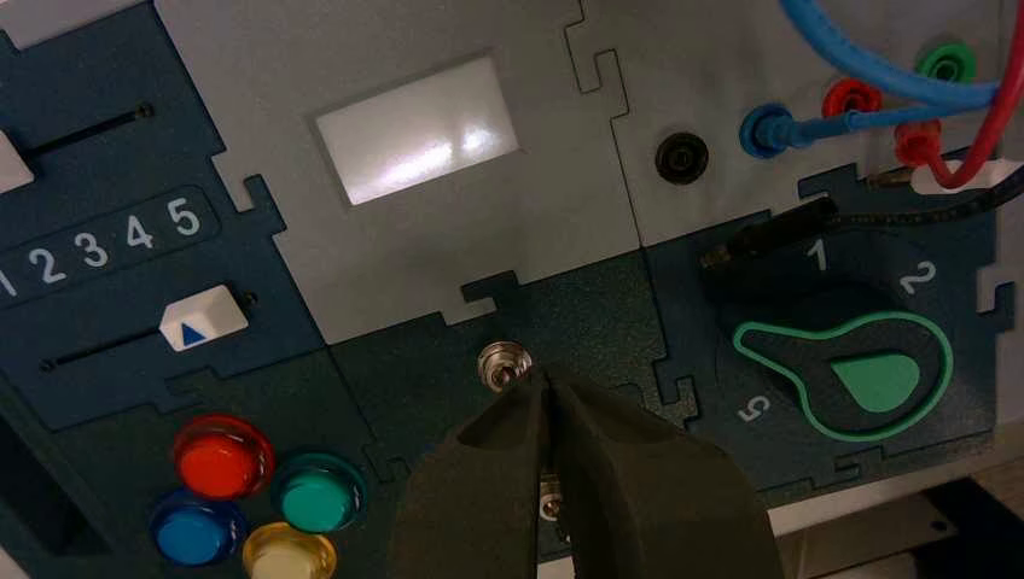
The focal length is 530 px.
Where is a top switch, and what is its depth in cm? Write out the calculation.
Position in the image: (502, 364)
Edges: (481, 378), (523, 348)
Size in pixels = √((523 - 481)² + (378 - 348)²) = 52 px
Actual size ≈ 1.6 cm
Distance = focal length × actual size / size in pixels = 530 × 1.6 / 52 = 16.3 cm
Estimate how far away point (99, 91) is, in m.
0.132
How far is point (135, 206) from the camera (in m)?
0.143
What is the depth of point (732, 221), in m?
0.147
